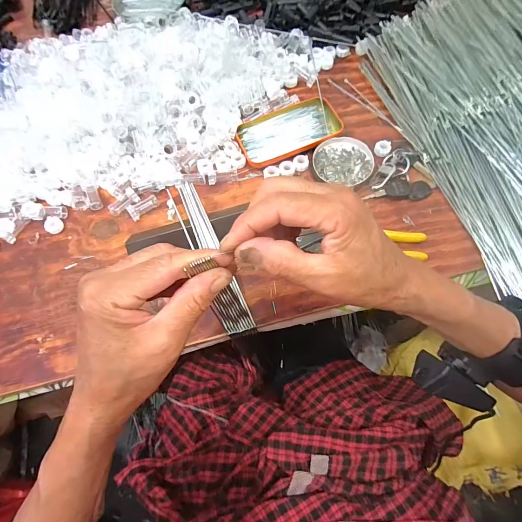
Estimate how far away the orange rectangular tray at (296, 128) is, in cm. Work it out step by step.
Opposite edges: (241, 151), (335, 112)
True size ≈ 14.8 cm
Size in pixels = √((335 - 241)² + (151 - 112)²) = 102 px
Focal length ≈ 330 px
Depth = focal length · true size / size in pixels = 330 · 14.8 / 102 = 47.9 cm
